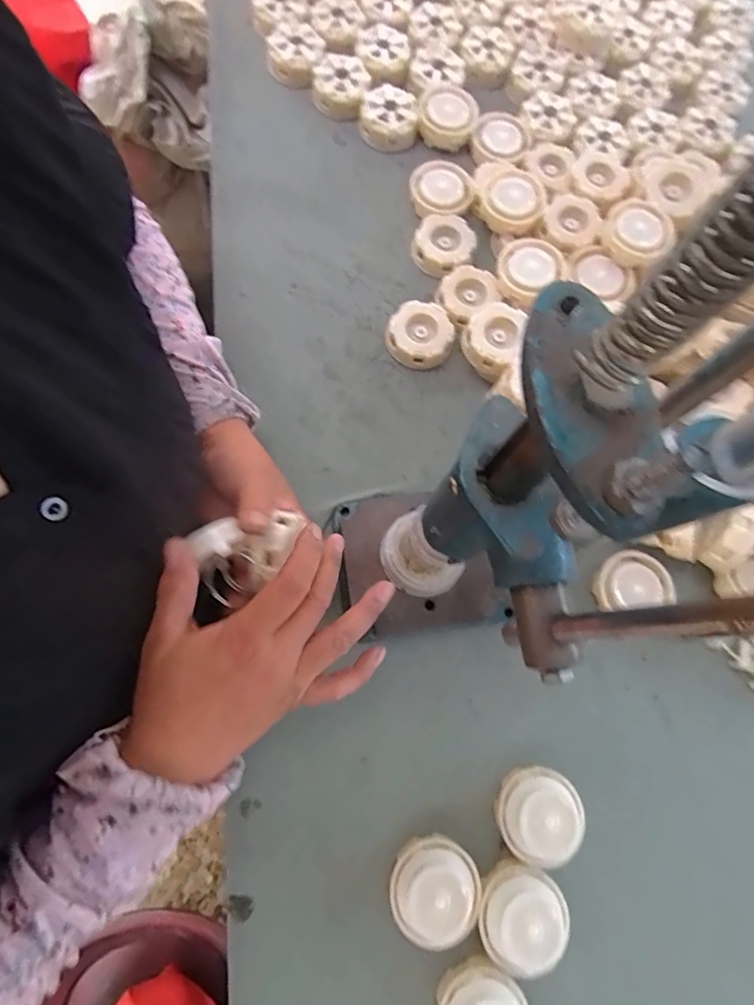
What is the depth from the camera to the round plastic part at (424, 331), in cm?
46.6
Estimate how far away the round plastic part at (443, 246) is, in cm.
48.8
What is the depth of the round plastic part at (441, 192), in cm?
50.5
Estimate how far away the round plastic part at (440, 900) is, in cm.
34.8
